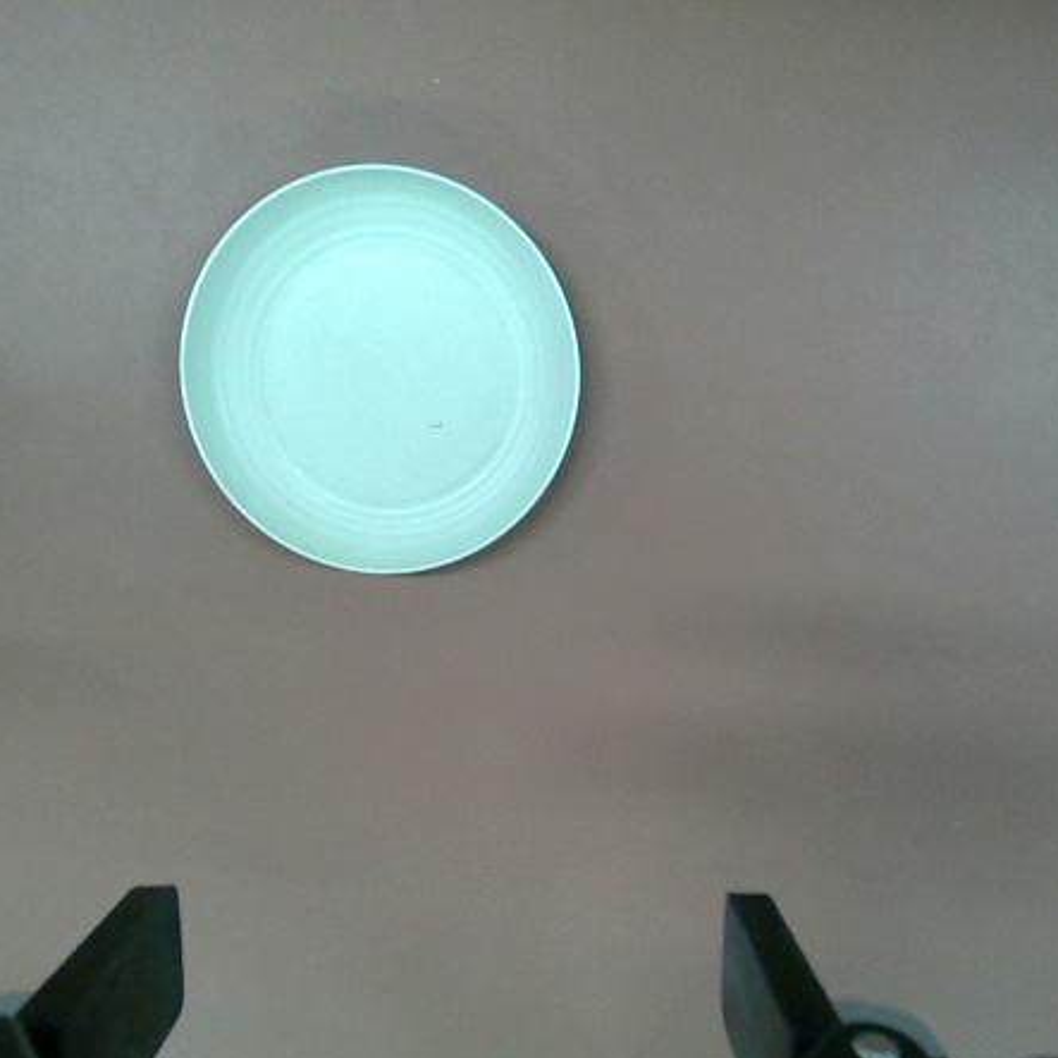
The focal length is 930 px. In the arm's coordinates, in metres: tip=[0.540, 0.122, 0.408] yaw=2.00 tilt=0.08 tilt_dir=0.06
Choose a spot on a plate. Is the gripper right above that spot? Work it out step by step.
Plate: pixel (380, 347)
Where the gripper would land: (517, 545)
Error right in the picture ≈ -0.077 m
Error up in the picture ≈ 0.119 m
Picture right, in the arm's axes = (cos(yaw), sin(yaw)) = (cos(2.00), sin(2.00)) = (-0.416, 0.909)
Picture up, in the arm's axes = (-sin(yaw), cos(yaw)) = (-0.909, -0.416)
Move = error right × picture right + error up × picture up = -0.077 × (-0.416, 0.909) + 0.119 × (-0.909, -0.416) = (-0.076, -0.119) m
Target = tip + move = (0.540, 0.122) + (-0.076, -0.119) = (0.464, 0.003) m
Length of the move = √((-0.076)² + (-0.119)²) = 0.141 m
Lined up (within 0.02 m)? 0.141 ≥ 0.02, so no
